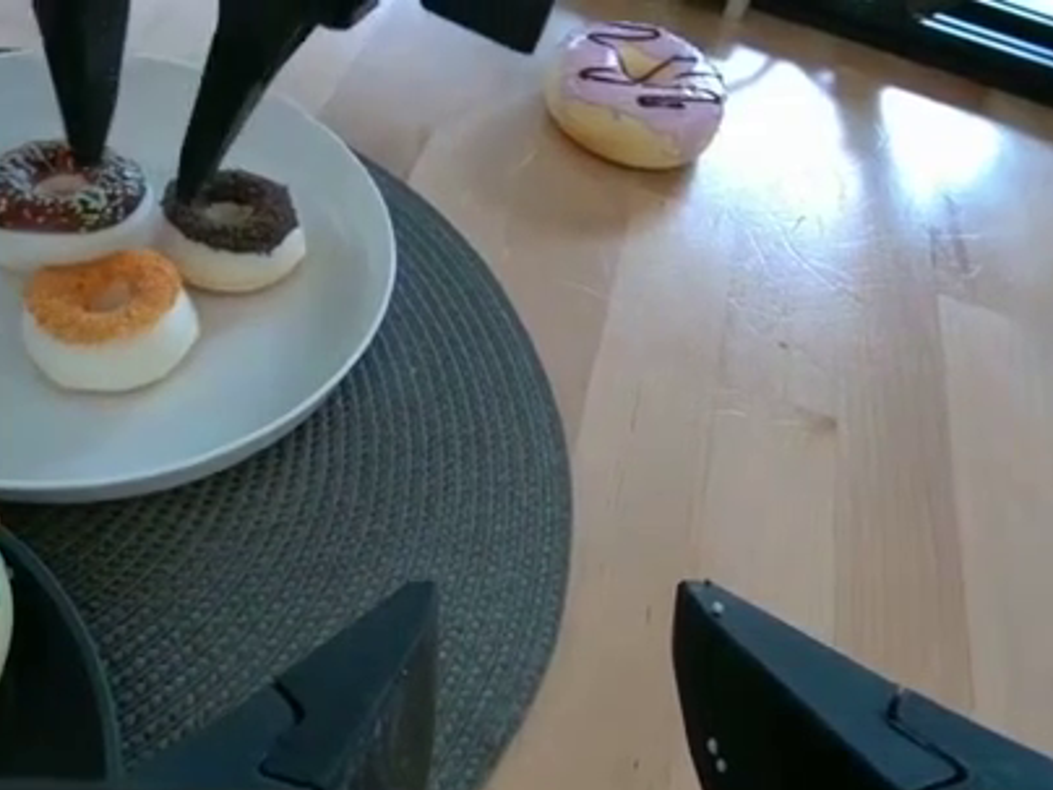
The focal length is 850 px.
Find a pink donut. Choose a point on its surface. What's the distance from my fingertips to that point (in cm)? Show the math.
Where the fingertips would meet: pixel (557, 624), depth ≈ 11.0 cm
Pink donut: pixel (637, 89), depth ≈ 37.3 cm
Ahead = object depth - fingertip depth = 37.3 - 11.0 = 26.3 cm
Right of the fingertips ≈ 6.0 cm
Down from the fingertips ≈ -19.1 cm
Total distance = √(ahead² + right² + down²) = √(26.3² + 6.0² + (-19.1)²) = 33.1 cm
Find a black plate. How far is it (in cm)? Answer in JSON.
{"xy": [45, 731], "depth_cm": 18.7}
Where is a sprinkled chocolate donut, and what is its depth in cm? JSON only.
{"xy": [29, 194], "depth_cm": 26.2}
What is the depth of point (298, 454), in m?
0.260
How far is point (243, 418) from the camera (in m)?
0.256
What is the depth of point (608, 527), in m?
0.269
